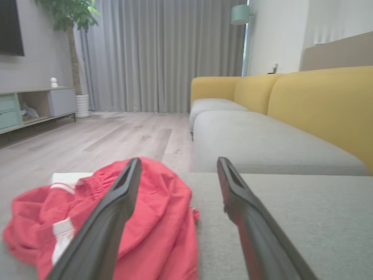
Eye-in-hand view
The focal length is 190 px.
Camera-wise, the potted plant at pixel (x=72, y=15) or point (x=241, y=215), which is closer?
(A) point (x=241, y=215)
(B) the potted plant at pixel (x=72, y=15)

A

How far off is point (x=287, y=106) from whoever took this picture?
(A) 4 feet
(B) 2 feet

A

Going by depth from the camera, is point (x=37, y=115) the nearer one relative to point (x=163, y=61)?
(A) No
(B) Yes

B

How far is the potted plant at pixel (x=72, y=15) located from point (x=241, y=215)?
(A) 12 feet
(B) 5 feet
(C) 8 feet

A

Point (x=5, y=38) or point (x=64, y=108): which one is nearer the camera?
(A) point (x=64, y=108)
(B) point (x=5, y=38)

B

Check whether the distance from the camera to point (x=328, y=140) exceeds 5 feet.
(A) No
(B) Yes

A

Distance from point (x=64, y=108) to point (x=37, y=115)? Report lengths in feet.

1 foot

Give me the direct distance from point (x=328, y=140) to point (x=163, y=61).
(A) 6 feet
(B) 10 feet

B

